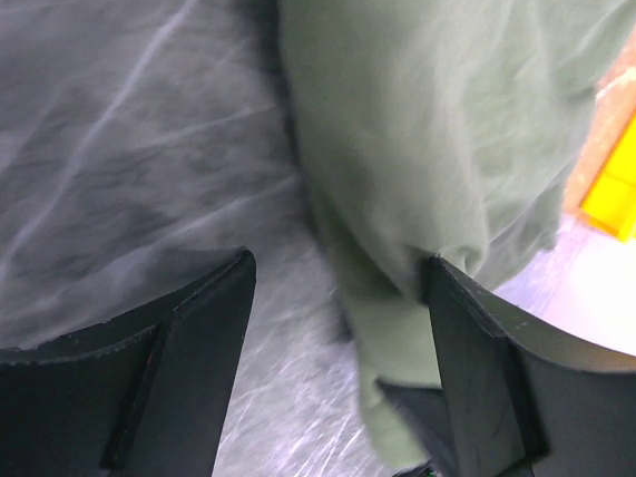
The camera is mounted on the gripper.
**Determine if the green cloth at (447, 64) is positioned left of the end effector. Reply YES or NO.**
NO

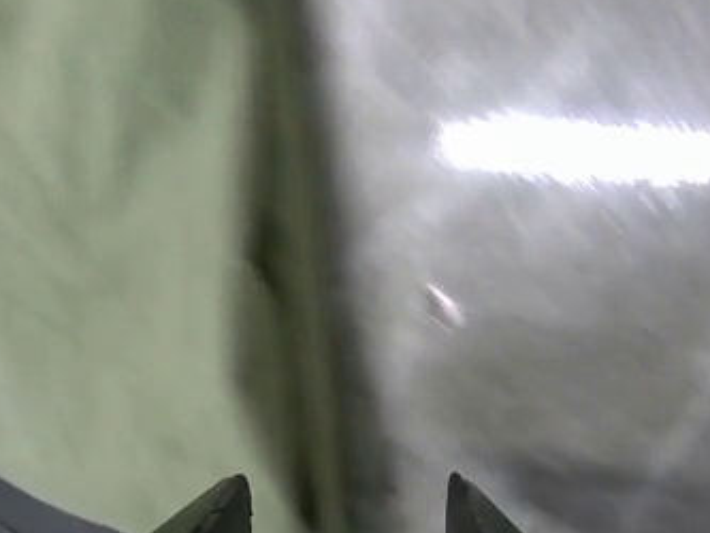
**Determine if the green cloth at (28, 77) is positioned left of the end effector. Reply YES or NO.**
YES

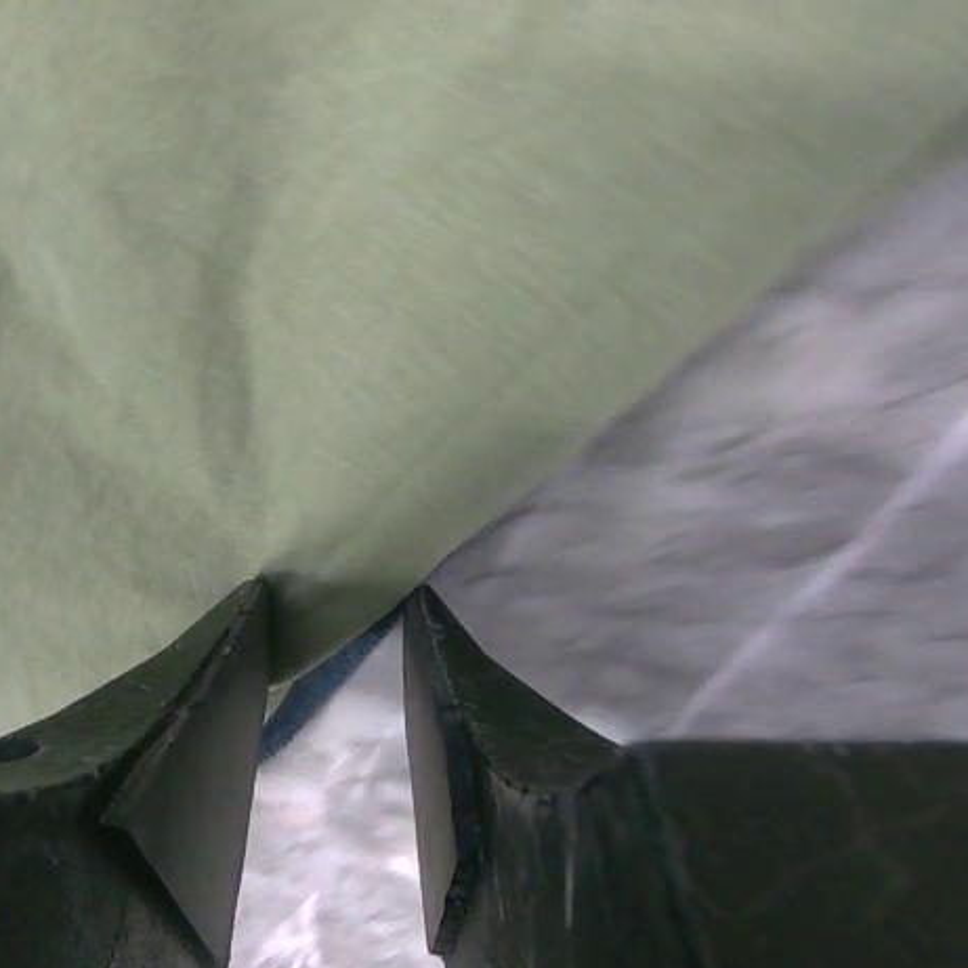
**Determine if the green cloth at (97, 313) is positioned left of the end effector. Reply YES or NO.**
YES

